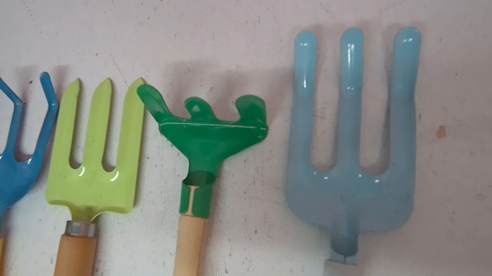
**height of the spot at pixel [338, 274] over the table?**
1.6cm

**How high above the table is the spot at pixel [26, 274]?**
0.0cm

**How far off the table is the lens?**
18.8cm

